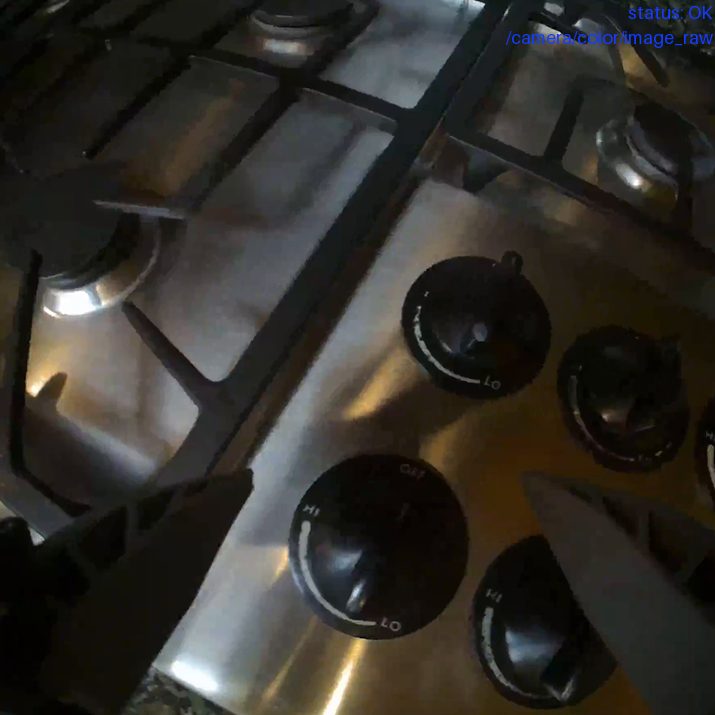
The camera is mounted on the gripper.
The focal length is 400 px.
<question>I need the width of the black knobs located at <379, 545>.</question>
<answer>~2.7 in</answer>
